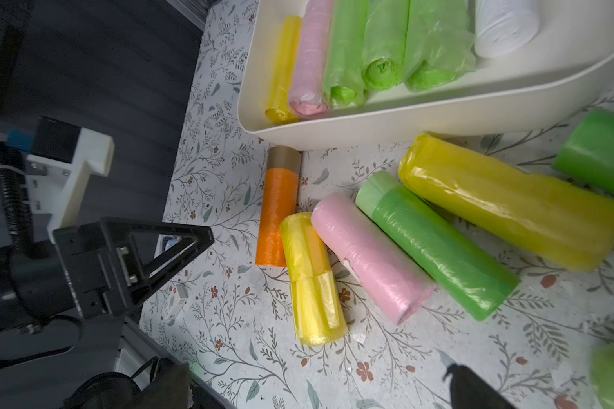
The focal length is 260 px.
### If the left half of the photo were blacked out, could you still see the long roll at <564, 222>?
yes

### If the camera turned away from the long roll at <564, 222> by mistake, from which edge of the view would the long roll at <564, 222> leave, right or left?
right

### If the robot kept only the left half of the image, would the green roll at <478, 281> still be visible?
no

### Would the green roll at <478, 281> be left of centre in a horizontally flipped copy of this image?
yes

